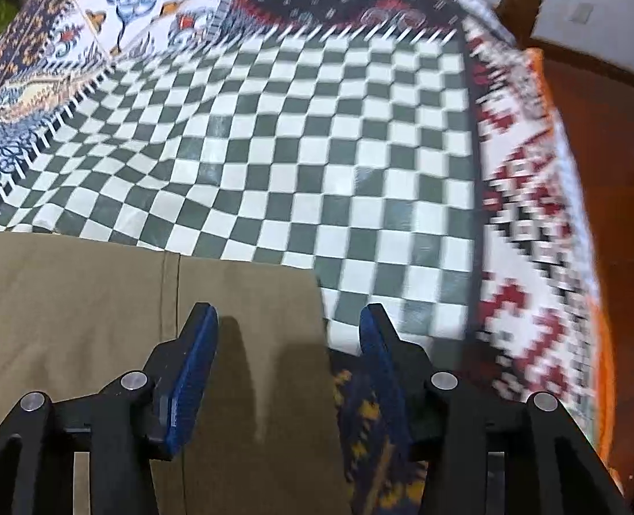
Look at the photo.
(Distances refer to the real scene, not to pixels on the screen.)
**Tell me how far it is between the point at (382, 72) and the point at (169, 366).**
About 18.6cm

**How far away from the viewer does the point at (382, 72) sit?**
About 18.5cm

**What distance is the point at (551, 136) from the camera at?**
About 17.0cm

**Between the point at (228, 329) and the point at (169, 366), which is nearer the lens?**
The point at (169, 366)

